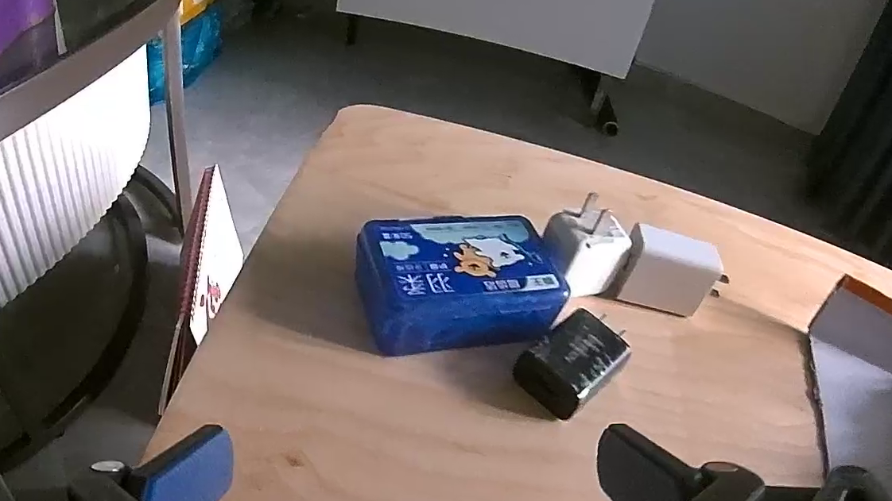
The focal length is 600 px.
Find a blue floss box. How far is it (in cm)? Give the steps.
Position in the image: (444, 282)
Opposite edges: (359, 290), (559, 273)
Apparent size = √((559 - 359)² + (290 - 273)²) = 201 px
Real size ≈ 9.0 cm
Depth = focal length · real size / apparent size = 600 · 9.0 / 201 = 26.9 cm
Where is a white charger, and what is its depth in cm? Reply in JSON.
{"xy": [585, 243], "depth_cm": 27.1}
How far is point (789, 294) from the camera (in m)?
0.343
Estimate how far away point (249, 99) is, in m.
1.081
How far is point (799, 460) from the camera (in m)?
0.248
